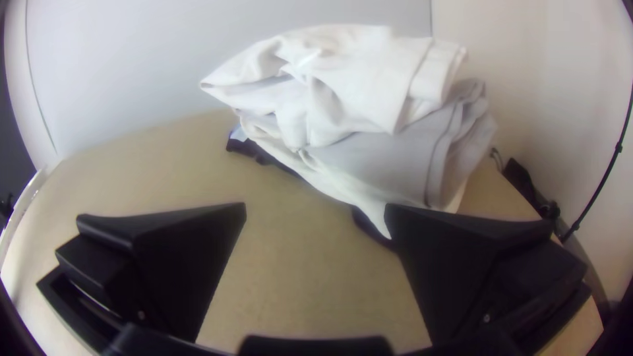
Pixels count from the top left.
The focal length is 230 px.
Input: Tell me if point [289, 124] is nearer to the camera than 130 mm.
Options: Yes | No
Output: No
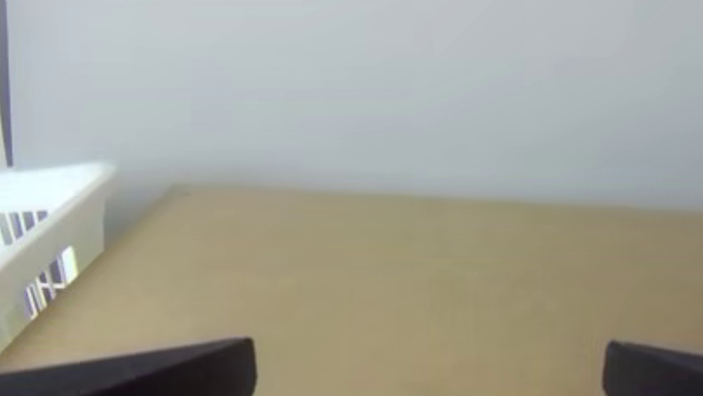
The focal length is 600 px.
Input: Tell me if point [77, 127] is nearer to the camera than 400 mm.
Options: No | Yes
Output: No
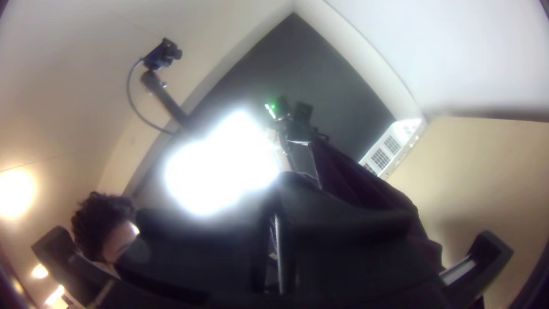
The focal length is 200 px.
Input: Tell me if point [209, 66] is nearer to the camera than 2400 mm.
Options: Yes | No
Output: Yes
